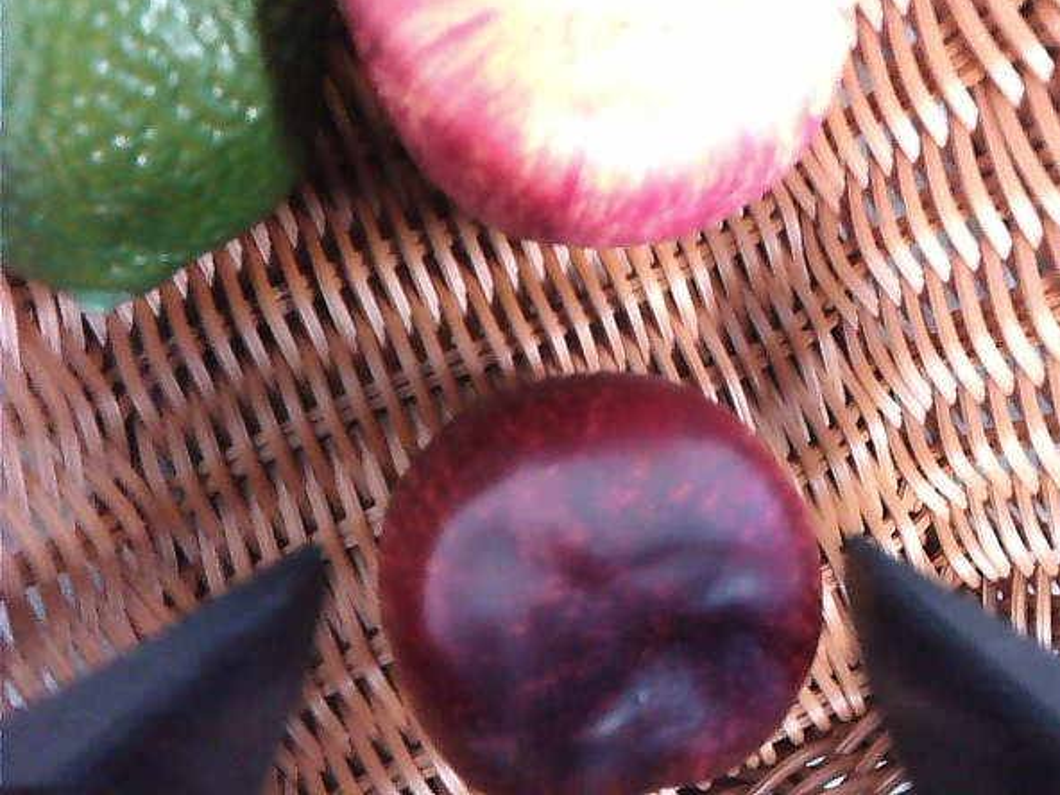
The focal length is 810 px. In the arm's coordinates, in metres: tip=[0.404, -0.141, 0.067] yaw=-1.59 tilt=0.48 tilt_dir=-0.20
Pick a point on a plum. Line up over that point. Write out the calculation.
Plum: at (600, 582)
Going straight down, the gripper lands at: (593, 561)
Gap right in the image ≈ -0.002 m
Gap up in the image ≈ 0.001 m
Image right, in the arm's axes = (cos(yaw), sin(yaw)) = (cos(-1.59), sin(-1.59)) = (-0.019, -1.000)
Image up, in the arm's axes = (-sin(yaw), cos(yaw)) = (1.000, -0.019)
Move = gap right × image right + gap up × image up = -0.002 × (-0.019, -1.000) + 0.001 × (1.000, -0.019) = (0.001, 0.002) m
New position = tip + move = (0.404, -0.141) + (0.001, 0.002) = (0.405, -0.139) m
Length of the move = √(0.001² + 0.002²) = 0.002 m
Lined up before moving (within 0.02 m)? 0.002 < 0.02, so yes
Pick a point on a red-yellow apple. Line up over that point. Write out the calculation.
Red-yellow apple: at (607, 70)
Going straight down, the gripper lands at: (593, 561)
Gap right in the image ≈ -0.002 m
Gap up in the image ≈ 0.059 m
Image right, in the arm's axes = (cos(yaw), sin(yaw)) = (cos(-1.59), sin(-1.59)) = (-0.019, -1.000)
Image up, in the arm's axes = (-sin(yaw), cos(yaw)) = (1.000, -0.019)
Move = gap right × image right + gap up × image up = -0.002 × (-0.019, -1.000) + 0.059 × (1.000, -0.019) = (0.059, 0.001) m
New position = tip + move = (0.404, -0.141) + (0.059, 0.001) = (0.463, -0.140) m
Length of the move = √(0.059² + 0.001²) = 0.059 m
Lined up before moving (within 0.02 m)? 0.059 ≥ 0.02, so no
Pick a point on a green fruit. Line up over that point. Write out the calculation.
Green fruit: at (128, 97)
Going straight down, the gripper lands at: (593, 561)
Gap right in the image ≈ -0.060 m
Gap up in the image ≈ 0.060 m
Image right, in the arm's axes = (cos(yaw), sin(yaw)) = (cos(-1.59), sin(-1.59)) = (-0.019, -1.000)
Image up, in the arm's axes = (-sin(yaw), cos(yaw)) = (1.000, -0.019)
Move = gap right × image right + gap up × image up = -0.060 × (-0.019, -1.000) + 0.060 × (1.000, -0.019) = (0.061, 0.059) m
New position = tip + move = (0.404, -0.141) + (0.061, 0.059) = (0.465, -0.082) m
Length of the move = √(0.061² + 0.059²) = 0.085 m
Lined up before moving (within 0.02 m)? 0.085 ≥ 0.02, so no
